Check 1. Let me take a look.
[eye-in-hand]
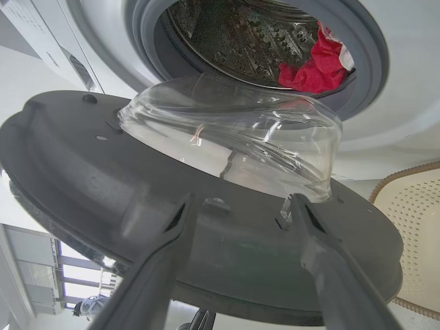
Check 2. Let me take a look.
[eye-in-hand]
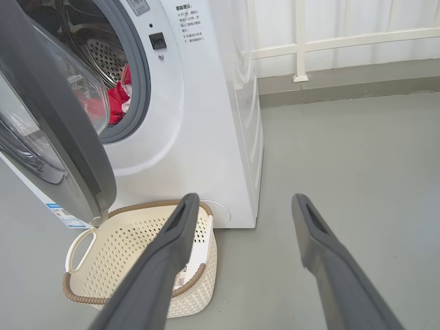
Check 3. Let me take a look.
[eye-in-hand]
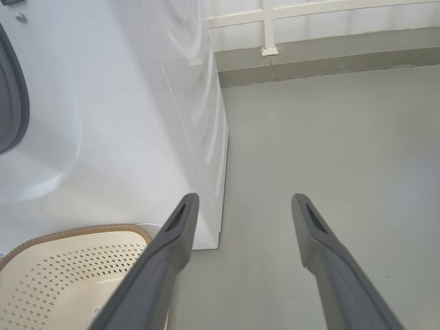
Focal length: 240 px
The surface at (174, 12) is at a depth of 30.2 centimeters.
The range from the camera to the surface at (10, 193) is 37.3 centimeters.
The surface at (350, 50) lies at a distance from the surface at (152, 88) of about 89.4 centimeters.
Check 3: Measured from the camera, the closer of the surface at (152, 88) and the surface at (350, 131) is the surface at (152, 88).
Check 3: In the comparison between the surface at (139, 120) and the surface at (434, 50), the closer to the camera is the surface at (139, 120).
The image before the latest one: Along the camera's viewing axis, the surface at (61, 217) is 69.4 centimeters out.
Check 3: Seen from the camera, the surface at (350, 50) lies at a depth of 83.9 centimeters.
